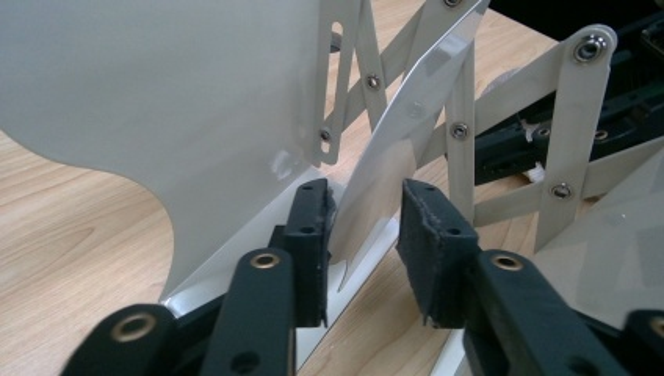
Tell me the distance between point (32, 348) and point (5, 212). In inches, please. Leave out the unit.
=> 4
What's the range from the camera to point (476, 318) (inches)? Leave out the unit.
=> 3
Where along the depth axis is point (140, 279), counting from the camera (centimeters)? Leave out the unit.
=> 20
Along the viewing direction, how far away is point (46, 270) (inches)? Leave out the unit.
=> 8
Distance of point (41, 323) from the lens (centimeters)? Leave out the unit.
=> 18
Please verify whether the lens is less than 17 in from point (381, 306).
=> Yes
